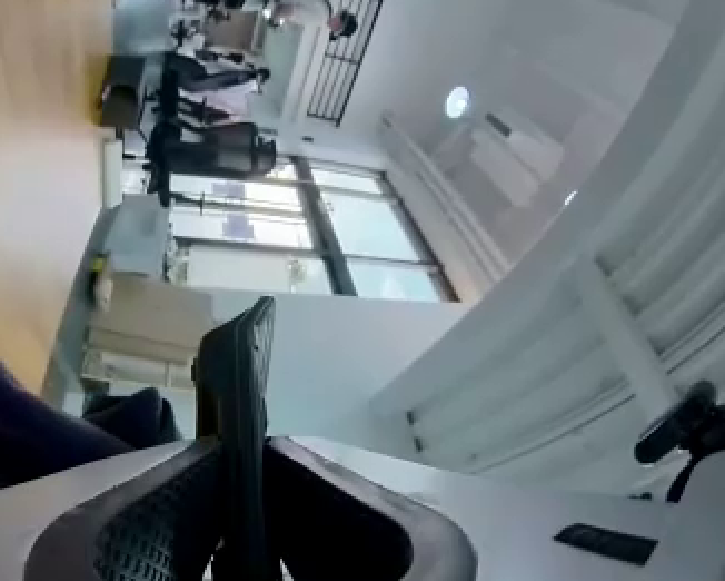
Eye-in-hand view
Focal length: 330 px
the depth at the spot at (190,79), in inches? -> Roughly 88.6in from the viewpoint.
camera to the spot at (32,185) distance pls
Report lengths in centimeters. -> It's 27.1cm away.
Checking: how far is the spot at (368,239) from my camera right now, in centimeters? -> It's 506.6cm away.
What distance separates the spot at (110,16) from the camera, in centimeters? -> The spot at (110,16) sits about 41.8cm away.
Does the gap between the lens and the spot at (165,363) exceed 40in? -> Yes.
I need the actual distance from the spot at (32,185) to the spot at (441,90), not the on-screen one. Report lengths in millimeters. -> Around 7307mm, point to point.
